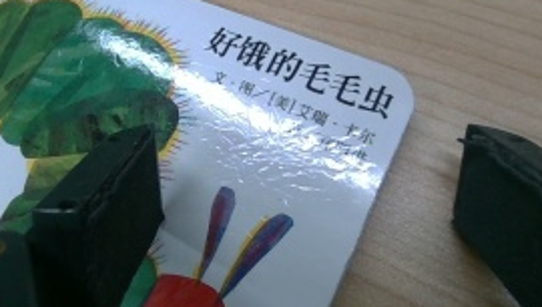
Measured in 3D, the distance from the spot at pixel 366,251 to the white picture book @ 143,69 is 7.4 cm.
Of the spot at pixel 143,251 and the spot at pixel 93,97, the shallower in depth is the spot at pixel 143,251.
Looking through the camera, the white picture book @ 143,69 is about 11.6 cm away.
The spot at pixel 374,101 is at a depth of 10.5 cm.
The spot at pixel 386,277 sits 10.4 cm from the camera.
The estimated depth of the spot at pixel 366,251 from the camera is 10.6 cm.
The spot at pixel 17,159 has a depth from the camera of 11.4 cm.
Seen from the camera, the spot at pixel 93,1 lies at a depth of 12.6 cm.
